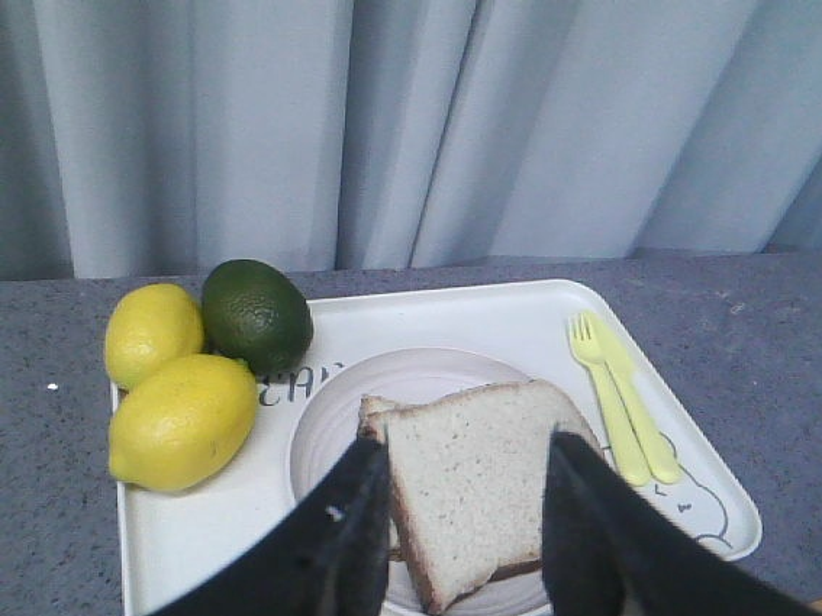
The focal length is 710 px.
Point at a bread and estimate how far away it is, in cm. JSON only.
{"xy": [468, 450], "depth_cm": 40.6}
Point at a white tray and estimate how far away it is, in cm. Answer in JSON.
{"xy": [184, 537], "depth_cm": 38.7}
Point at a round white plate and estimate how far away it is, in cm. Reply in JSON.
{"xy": [416, 376], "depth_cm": 51.7}
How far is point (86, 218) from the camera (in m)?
0.484
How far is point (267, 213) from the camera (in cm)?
52.2
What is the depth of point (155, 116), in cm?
47.8
